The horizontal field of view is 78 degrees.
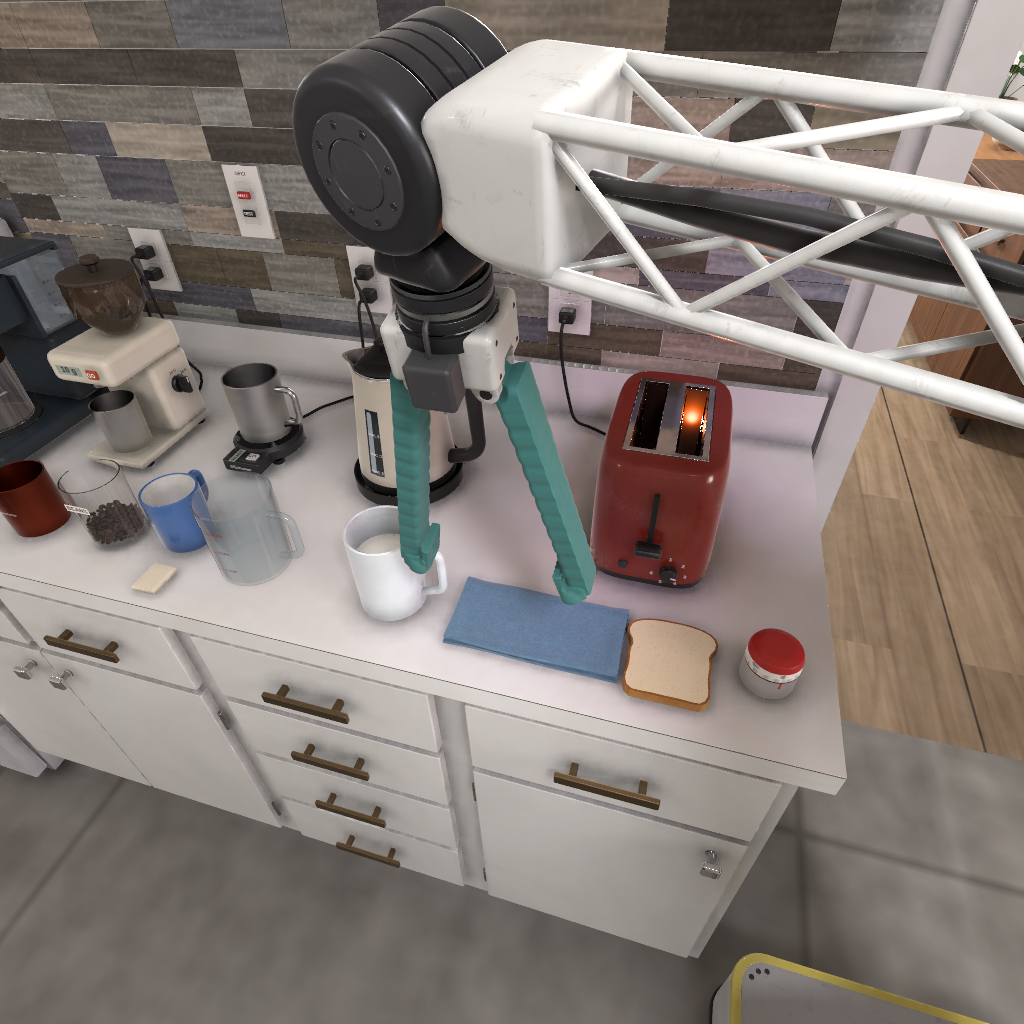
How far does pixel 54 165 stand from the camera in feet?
3.90

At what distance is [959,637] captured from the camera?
6.243 ft

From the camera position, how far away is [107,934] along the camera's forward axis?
4.470 ft

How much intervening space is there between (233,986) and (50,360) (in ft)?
4.10

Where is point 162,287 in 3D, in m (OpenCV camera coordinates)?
(-0.714, -0.459, 1.293)

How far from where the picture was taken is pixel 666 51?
32.46 inches

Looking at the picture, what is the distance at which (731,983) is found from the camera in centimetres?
105.0

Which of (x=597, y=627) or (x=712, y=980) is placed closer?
(x=597, y=627)

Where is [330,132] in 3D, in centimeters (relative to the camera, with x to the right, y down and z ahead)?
(-8.4, -17.6, 29.4)

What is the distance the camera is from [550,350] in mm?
1143

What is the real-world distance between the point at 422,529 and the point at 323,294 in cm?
77.1

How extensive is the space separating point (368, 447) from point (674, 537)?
47.2 cm

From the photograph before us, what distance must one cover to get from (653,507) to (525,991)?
110.0 cm

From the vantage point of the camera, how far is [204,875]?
1.45 meters

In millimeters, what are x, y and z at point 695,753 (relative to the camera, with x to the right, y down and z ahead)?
(205, 270, 707)

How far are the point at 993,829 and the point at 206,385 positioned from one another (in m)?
2.04

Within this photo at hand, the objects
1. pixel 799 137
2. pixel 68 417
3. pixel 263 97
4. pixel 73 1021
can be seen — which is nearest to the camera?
pixel 799 137

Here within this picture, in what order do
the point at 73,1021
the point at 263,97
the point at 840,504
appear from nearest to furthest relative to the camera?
the point at 263,97 < the point at 73,1021 < the point at 840,504

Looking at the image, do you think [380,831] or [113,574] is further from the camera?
[380,831]

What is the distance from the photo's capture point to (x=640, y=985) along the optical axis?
1.27 m

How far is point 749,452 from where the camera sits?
1093mm

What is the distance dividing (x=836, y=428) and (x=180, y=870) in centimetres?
167.5

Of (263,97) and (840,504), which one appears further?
(840,504)
